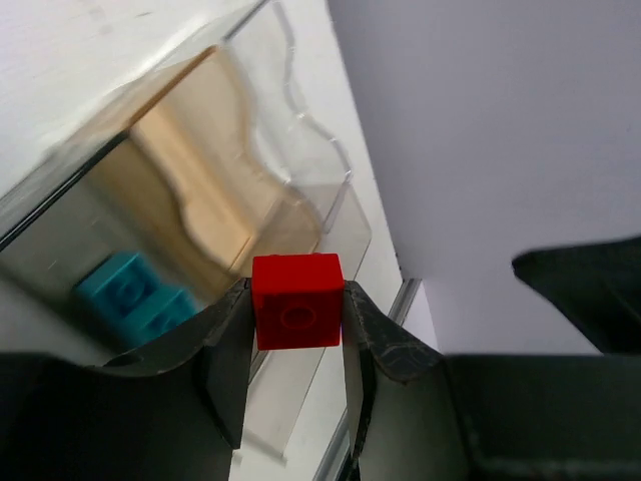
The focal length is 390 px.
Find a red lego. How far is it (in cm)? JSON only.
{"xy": [296, 290], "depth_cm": 13.0}
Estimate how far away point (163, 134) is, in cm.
26.6
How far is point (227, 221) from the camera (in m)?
0.320
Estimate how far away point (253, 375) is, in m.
0.350
